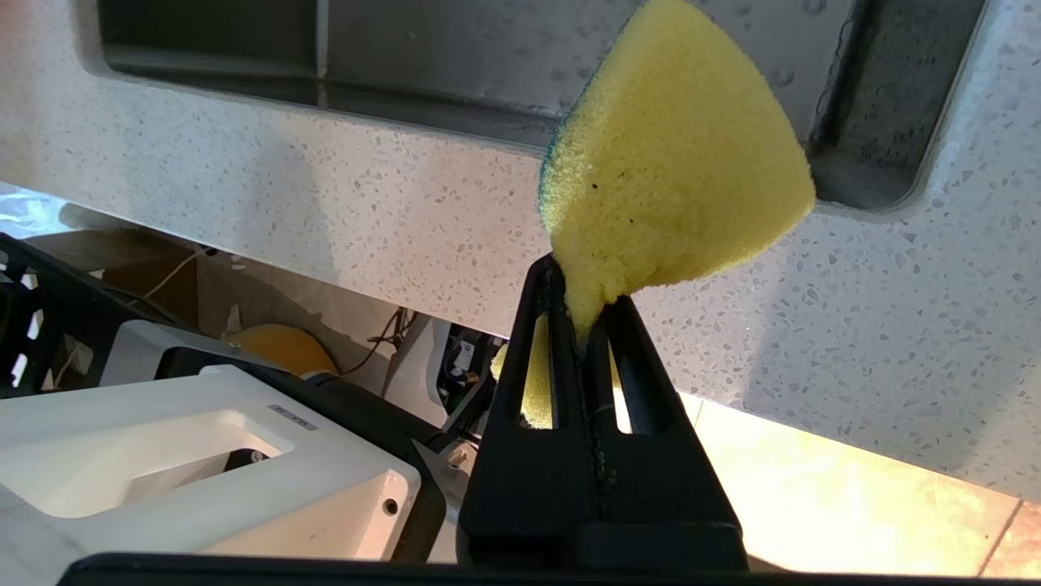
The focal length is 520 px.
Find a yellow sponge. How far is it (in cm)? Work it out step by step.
Position in the image: (677, 185)
Endpoints: (539, 206), (771, 93)
Size in pixels = √((771 - 539)² + (206 - 93)²) = 258 px
True size ≈ 5.7 cm
Distance from the camera = focal length × true size / size in pixels = 520 × 5.7 / 258 = 11.5 cm
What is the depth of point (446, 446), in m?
0.524
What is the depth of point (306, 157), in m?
0.331
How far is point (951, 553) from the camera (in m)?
1.092
